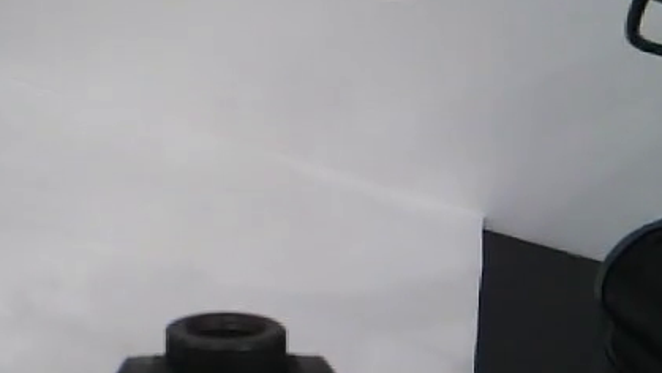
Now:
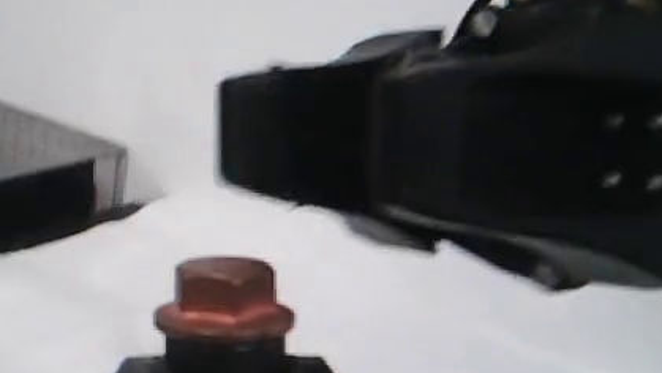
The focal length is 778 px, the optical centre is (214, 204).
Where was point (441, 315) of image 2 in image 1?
[263, 158]
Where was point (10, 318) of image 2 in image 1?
out of view
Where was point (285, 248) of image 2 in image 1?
[104, 109]
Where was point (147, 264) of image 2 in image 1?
out of view
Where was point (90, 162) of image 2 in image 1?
out of view
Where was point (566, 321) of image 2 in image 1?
[375, 149]
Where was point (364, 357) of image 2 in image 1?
[191, 207]
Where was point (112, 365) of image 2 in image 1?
out of view
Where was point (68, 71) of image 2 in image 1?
out of view
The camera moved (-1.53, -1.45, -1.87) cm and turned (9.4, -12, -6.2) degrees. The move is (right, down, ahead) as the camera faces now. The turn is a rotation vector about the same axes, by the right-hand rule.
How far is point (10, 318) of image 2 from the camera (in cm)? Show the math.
Same point in image 1: out of view, so can't triangulate
Depth ≈ 64.1 cm
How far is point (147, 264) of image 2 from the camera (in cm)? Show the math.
Same point in image 1: out of view, so can't triangulate
Depth ≈ 77.6 cm
